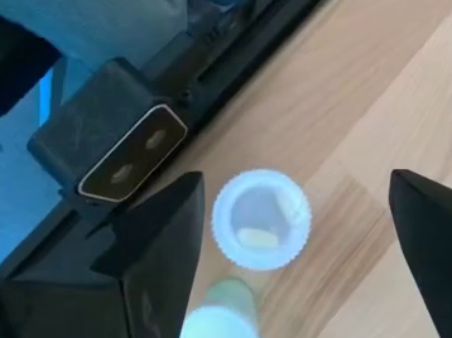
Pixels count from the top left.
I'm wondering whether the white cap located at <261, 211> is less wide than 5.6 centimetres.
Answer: yes
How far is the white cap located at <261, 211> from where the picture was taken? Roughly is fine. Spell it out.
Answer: thirteen centimetres
